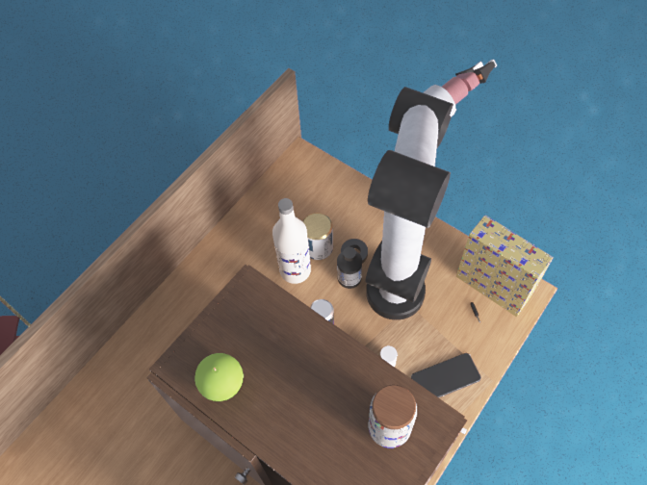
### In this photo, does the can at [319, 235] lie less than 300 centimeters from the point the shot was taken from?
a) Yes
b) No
a

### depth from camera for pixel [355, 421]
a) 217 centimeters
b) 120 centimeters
b

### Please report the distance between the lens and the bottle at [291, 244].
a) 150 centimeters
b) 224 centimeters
a

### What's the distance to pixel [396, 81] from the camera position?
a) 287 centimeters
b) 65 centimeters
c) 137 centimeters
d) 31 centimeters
a

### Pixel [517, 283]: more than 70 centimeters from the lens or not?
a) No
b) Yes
b

